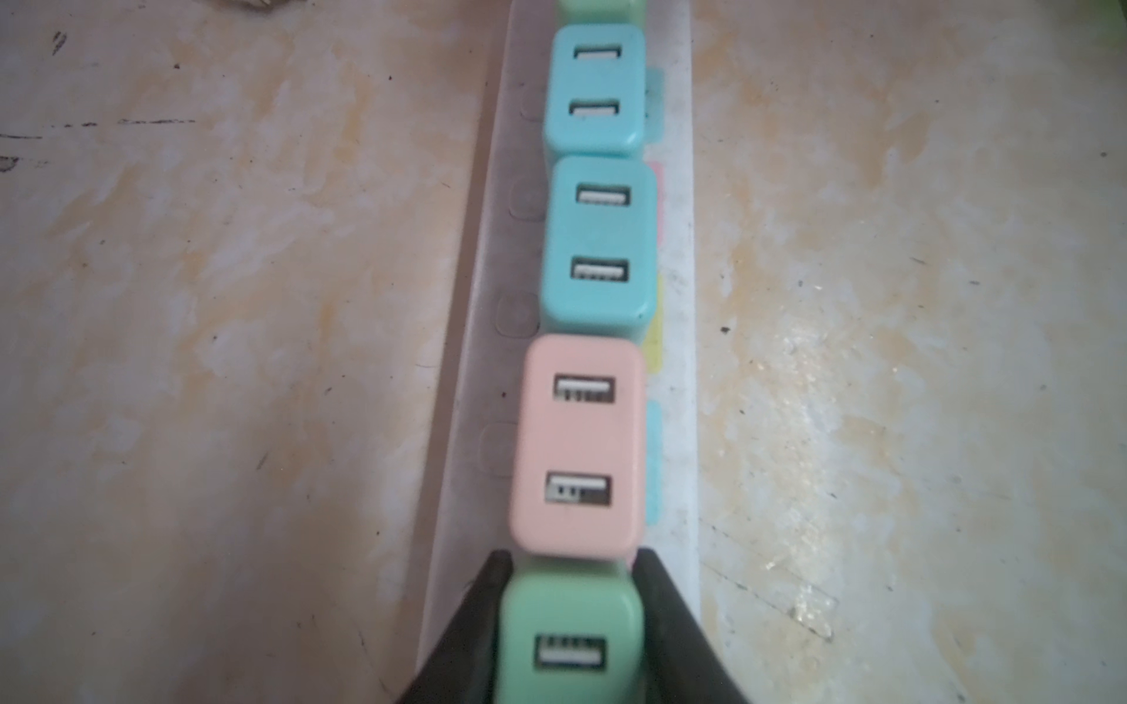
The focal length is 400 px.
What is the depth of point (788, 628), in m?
0.13
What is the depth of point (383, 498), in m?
0.15
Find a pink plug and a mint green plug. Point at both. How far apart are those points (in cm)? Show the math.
Pink plug: pixel (580, 444), depth: about 7.3 cm
Mint green plug: pixel (570, 640), depth: about 6.9 cm
Difference in the image plane: about 3.1 cm
Depth difference = 7.3 - 6.9 = 0.4 cm
Straight-line distance = sqrt(difference in the image plane^2 + depth difference^2) = sqrt(3.1^2 + 0.4^2) = 3.1 cm
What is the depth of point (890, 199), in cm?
17.2
